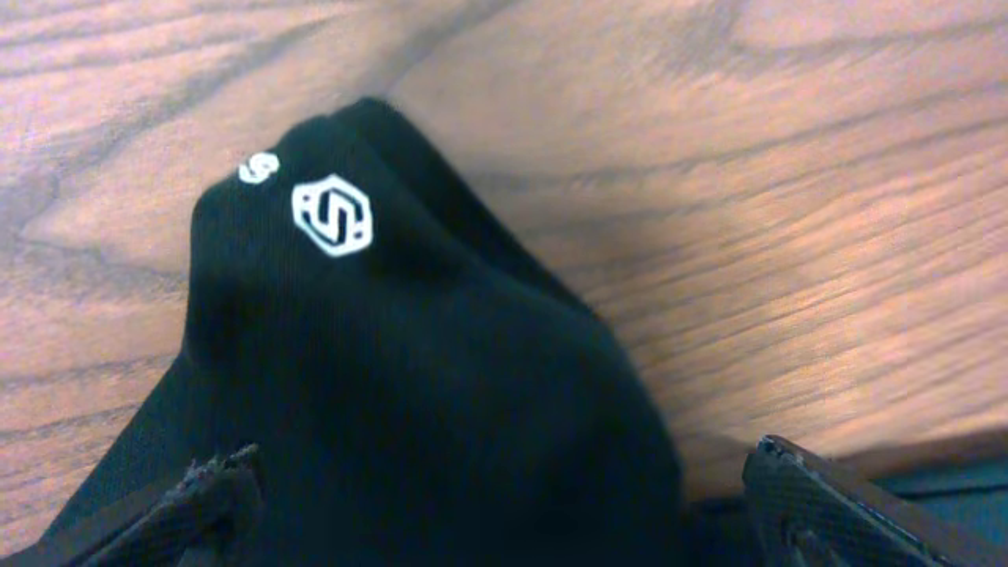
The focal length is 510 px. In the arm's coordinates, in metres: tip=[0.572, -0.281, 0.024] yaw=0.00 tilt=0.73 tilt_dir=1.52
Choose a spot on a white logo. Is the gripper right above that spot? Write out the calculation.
White logo: at (331, 205)
Going straight down, the gripper lands at: (499, 457)
Offset right in the image ≈ -0.043 m
Offset up in the image ≈ 0.061 m
Image right, in the arm's axes = (cos(yaw), sin(yaw)) = (cos(0.00), sin(0.00)) = (1.000, 0.000)
Image up, in the arm's axes = (-sin(yaw), cos(yaw)) = (0.000, 1.000)
Move = offset right × image right + offset up × image up = -0.043 × (1.000, 0.000) + 0.061 × (0.000, 1.000) = (-0.043, 0.061) m
Goal = tip + move = (0.572, -0.281) + (-0.043, 0.061) = (0.529, -0.220) m
Length of the move = √((-0.043)² + 0.061²) = 0.075 m
Lined up (within 0.02 m)? 0.075 ≥ 0.02, so no
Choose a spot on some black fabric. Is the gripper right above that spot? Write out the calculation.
Black fabric: at (421, 378)
Going straight down, the gripper lands at: (499, 457)
Offset right in the image ≈ -0.019 m
Offset up in the image ≈ 0.018 m
Image right, in the arm's axes = (cos(yaw), sin(yaw)) = (cos(0.00), sin(0.00)) = (1.000, 0.000)
Image up, in the arm's axes = (-sin(yaw), cos(yaw)) = (0.000, 1.000)
Move = offset right × image right + offset up × image up = -0.019 × (1.000, 0.000) + 0.018 × (0.000, 1.000) = (-0.019, 0.018) m
Goal = tip + move = (0.572, -0.281) + (-0.019, 0.018) = (0.553, -0.263) m
Length of the move = √((-0.019)² + 0.018²) = 0.026 m
Lined up (within 0.02 m)? 0.026 ≥ 0.02, so no
